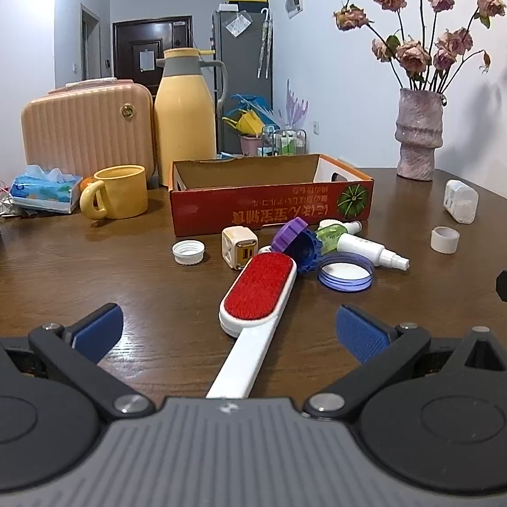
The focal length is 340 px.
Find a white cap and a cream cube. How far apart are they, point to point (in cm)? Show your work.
White cap: at (188, 251), depth ≈ 43.0 cm
Cream cube: at (240, 246), depth ≈ 39.2 cm
Offset in the image plane ≈ 6.6 cm
Depth offset = 43.0 − 39.2 = 3.8 cm
Total distance = √(offset in the image plane² + depth offset²) = √(6.6² + 3.8²) = 7.6 cm
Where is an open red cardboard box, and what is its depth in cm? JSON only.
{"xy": [272, 205], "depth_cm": 50.0}
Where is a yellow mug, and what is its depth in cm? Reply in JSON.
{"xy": [118, 197], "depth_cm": 56.0}
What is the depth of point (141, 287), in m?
0.376
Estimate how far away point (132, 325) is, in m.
0.310
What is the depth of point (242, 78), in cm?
309.0
